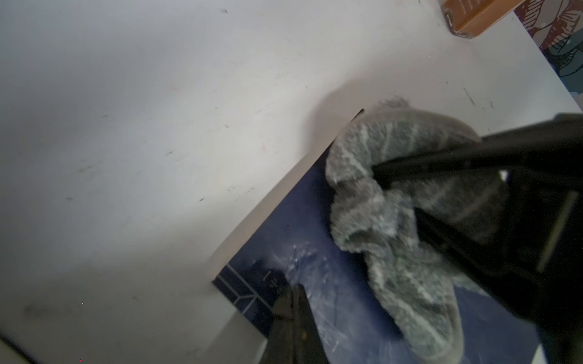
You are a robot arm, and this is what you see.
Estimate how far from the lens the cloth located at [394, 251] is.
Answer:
About 11.0 cm from the camera.
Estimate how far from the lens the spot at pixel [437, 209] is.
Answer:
About 10.3 cm from the camera.
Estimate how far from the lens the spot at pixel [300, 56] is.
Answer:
About 13.8 cm from the camera.
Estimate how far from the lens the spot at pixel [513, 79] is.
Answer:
About 24.9 cm from the camera.
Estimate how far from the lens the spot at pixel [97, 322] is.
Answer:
About 8.0 cm from the camera.
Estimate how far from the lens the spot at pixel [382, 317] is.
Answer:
About 11.8 cm from the camera.
